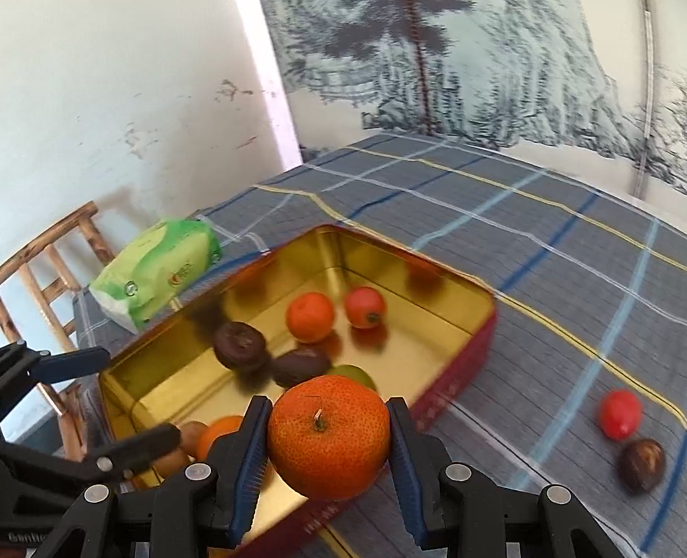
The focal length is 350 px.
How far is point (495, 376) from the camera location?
218 mm

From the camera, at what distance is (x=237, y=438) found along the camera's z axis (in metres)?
0.087

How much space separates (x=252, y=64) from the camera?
957 mm

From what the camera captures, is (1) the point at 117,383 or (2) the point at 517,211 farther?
(2) the point at 517,211

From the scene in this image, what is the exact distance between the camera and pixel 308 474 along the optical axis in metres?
0.088

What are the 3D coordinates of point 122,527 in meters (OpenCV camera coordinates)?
(-0.052, 0.057, 0.053)

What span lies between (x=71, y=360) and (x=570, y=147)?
2.638 feet

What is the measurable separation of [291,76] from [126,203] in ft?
2.028

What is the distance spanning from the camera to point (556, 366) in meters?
0.213

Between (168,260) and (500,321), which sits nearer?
(500,321)

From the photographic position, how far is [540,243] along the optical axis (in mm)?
332

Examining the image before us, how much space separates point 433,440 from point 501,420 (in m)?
0.131

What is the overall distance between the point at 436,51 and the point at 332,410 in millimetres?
783

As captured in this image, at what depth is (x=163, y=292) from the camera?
12.11 inches

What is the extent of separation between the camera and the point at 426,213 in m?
0.404

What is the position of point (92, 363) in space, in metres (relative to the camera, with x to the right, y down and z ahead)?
(-0.169, 0.053, 0.185)

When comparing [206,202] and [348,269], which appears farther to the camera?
[206,202]

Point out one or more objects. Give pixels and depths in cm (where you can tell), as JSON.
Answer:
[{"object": "tin", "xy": [461, 379], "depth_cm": 19.8}, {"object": "green fruit", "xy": [353, 374]}, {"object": "held tangerine", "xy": [329, 444], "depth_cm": 8.9}]
